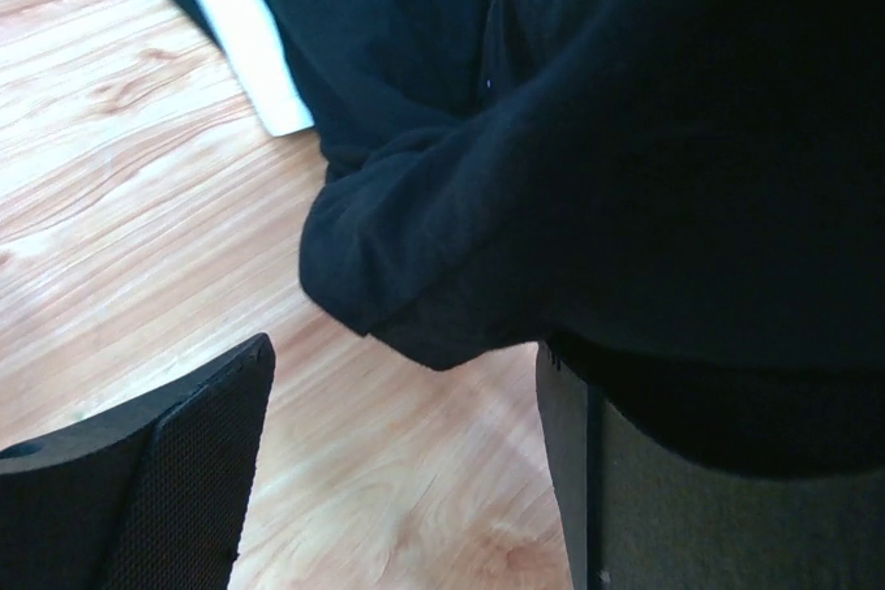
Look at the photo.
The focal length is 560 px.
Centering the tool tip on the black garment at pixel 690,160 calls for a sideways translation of 3.9 cm to the right.
